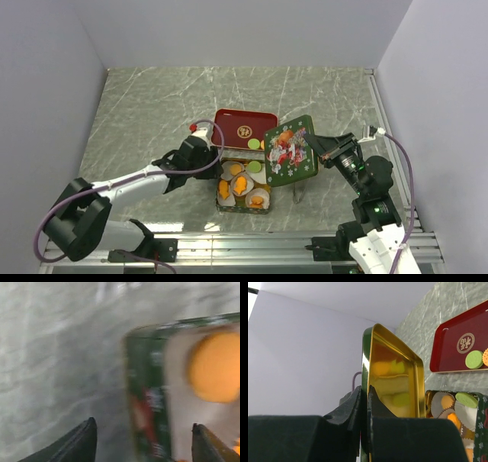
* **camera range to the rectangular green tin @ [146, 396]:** 15.6 centimetres
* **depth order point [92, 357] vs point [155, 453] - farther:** point [92, 357]
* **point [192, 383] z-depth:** 17.5 centimetres
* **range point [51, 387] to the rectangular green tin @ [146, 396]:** 5.2 centimetres
